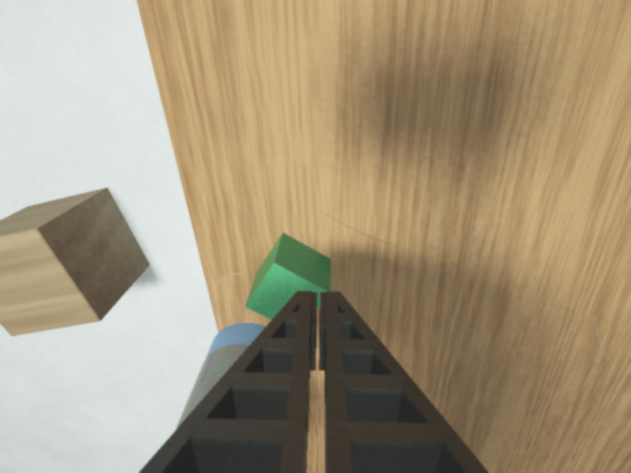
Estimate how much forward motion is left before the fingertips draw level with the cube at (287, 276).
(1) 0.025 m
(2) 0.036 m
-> (1) 0.025 m
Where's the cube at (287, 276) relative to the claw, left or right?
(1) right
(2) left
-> (2) left
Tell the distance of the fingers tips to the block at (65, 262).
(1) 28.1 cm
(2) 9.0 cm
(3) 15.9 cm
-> (2) 9.0 cm
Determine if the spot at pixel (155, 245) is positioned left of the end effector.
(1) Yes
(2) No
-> (1) Yes
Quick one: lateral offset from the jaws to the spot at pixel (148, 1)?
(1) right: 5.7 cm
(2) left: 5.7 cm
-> (2) left: 5.7 cm
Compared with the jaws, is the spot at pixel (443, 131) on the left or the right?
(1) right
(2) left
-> (1) right
